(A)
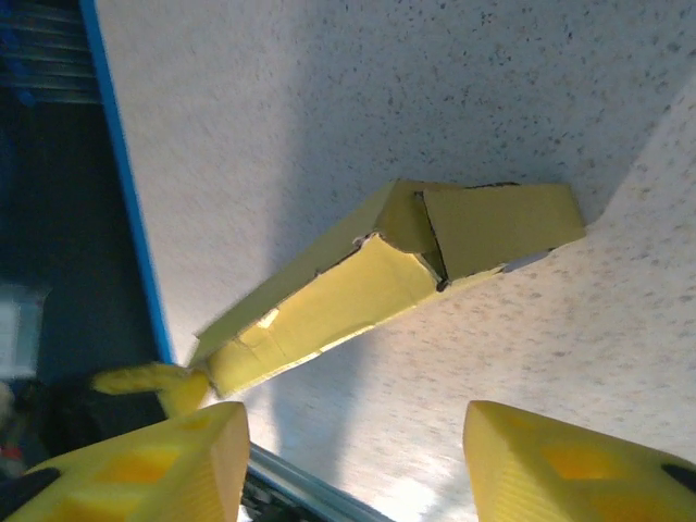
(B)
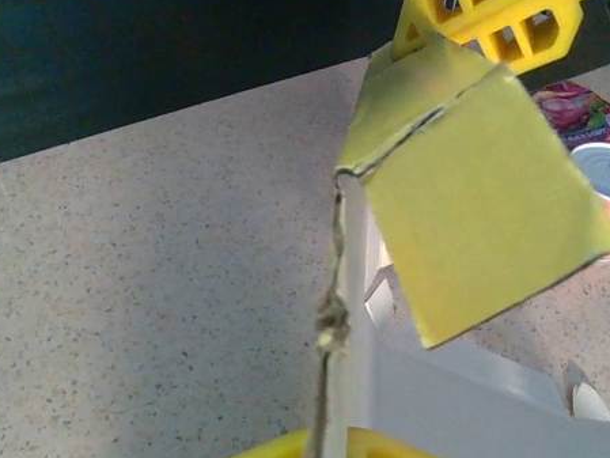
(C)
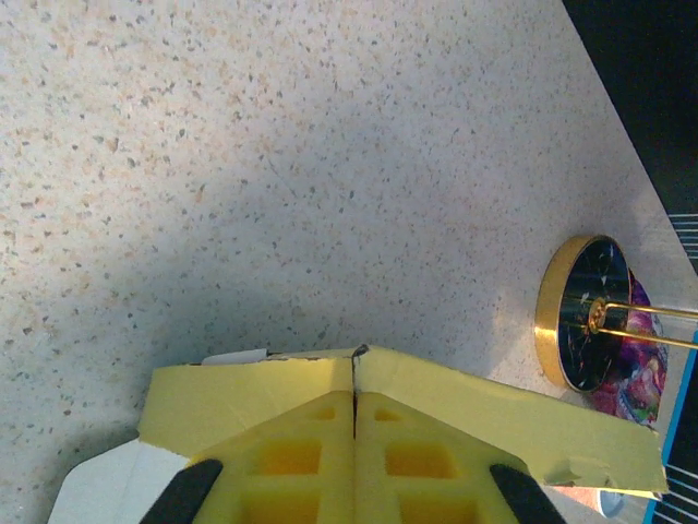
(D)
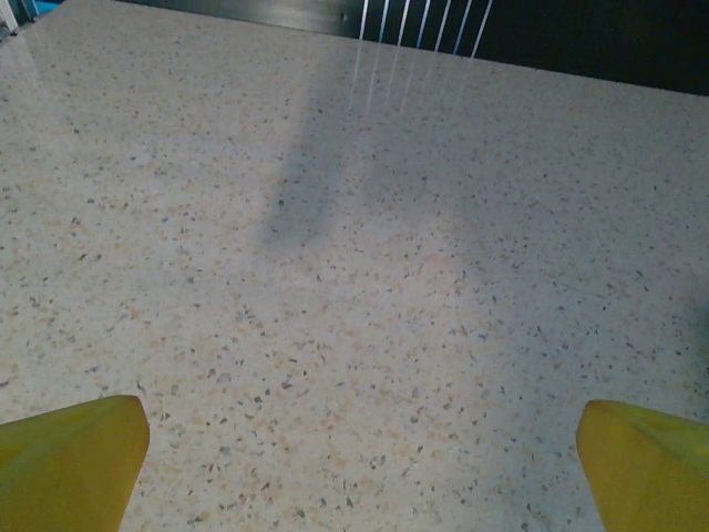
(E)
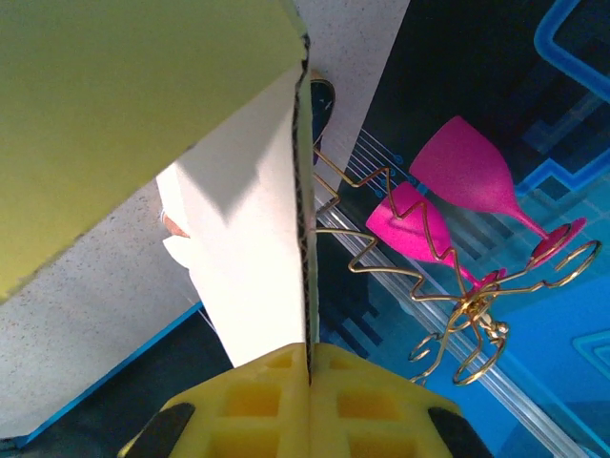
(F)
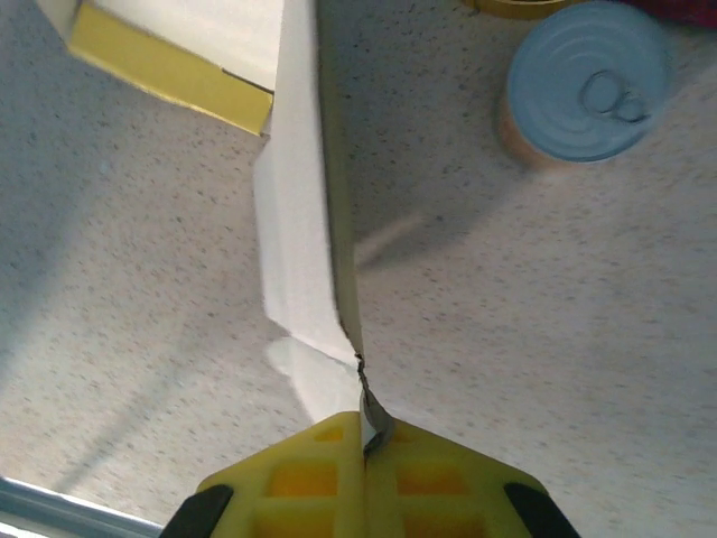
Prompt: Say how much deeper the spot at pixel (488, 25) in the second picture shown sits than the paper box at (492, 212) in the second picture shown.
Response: 2.9 inches

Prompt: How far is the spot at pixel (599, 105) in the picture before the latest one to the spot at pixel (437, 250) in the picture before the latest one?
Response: 8.5 inches

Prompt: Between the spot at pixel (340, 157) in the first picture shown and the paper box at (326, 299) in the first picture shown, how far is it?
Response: 7.3 inches

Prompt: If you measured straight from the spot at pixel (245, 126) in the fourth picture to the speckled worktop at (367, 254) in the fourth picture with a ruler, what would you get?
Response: 5.2 inches

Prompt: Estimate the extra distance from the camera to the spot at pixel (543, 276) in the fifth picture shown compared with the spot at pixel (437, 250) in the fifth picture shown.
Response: 4.5 inches

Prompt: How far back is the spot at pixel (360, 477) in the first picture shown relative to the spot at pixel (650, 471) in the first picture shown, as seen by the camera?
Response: 13.5 inches

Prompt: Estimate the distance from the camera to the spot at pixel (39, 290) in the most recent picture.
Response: 13.9 inches

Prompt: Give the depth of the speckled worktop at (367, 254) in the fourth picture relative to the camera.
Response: 9.0 inches

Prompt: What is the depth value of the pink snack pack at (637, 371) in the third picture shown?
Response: 17.2 inches

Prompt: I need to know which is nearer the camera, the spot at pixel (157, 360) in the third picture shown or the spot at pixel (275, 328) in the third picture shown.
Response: the spot at pixel (157, 360) in the third picture shown

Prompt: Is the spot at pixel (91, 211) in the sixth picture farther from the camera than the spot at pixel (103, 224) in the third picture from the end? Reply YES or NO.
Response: YES

